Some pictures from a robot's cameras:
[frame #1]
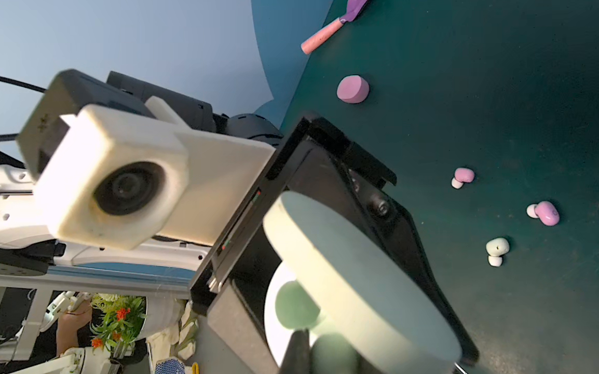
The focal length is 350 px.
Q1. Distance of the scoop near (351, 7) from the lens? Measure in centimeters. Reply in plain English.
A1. The depth is 63.6 cm.

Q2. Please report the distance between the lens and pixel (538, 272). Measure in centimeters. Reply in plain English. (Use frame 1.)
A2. 32.3 cm.

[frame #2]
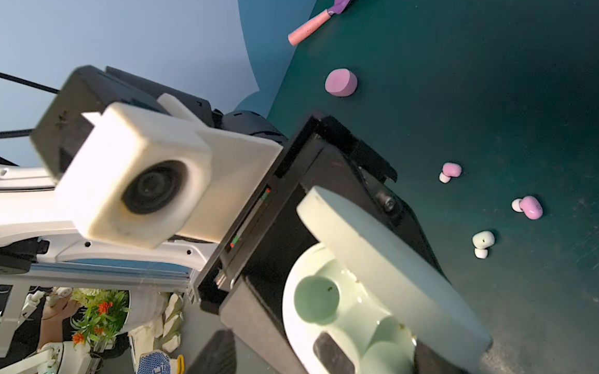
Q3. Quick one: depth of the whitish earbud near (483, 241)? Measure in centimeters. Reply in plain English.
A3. It's 35.7 cm away.

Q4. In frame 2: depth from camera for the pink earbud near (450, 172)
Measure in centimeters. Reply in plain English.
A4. 39.9 cm from the camera.

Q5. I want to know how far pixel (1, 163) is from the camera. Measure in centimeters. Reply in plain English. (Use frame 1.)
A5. It's 34.2 cm away.

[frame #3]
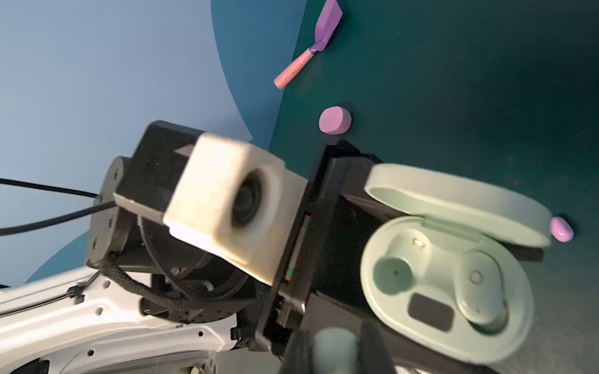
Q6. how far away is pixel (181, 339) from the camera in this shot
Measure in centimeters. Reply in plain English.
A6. 40.8 cm or so.

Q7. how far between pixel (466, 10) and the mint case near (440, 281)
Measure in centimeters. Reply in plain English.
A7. 41.5 cm or so.

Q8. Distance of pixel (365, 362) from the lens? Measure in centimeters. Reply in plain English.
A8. 8.1 cm from the camera.

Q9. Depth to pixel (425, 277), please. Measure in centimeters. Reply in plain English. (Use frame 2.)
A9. Roughly 9.5 cm from the viewpoint.

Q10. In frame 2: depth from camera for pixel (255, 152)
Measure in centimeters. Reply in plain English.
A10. It's about 15.4 cm away.

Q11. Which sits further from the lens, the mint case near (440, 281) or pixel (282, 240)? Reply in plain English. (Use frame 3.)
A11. Pixel (282, 240) is further.

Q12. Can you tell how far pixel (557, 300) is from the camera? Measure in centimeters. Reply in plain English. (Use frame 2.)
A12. Roughly 31.1 cm.

